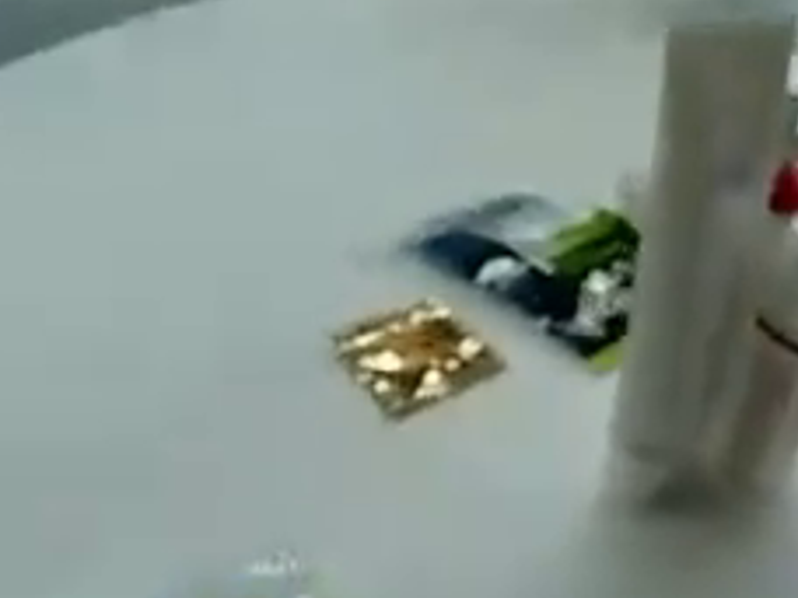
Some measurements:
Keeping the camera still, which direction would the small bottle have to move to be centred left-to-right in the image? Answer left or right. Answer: left
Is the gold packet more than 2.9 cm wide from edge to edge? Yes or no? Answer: yes
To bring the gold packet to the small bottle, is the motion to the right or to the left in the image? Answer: right
